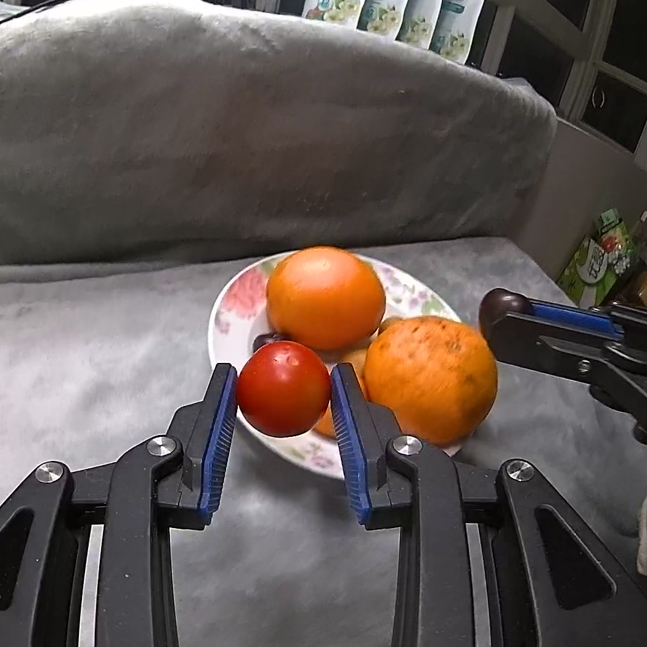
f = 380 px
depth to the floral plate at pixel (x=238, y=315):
237 millimeters
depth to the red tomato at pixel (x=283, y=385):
108 millimeters
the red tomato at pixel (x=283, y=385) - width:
29 millimeters
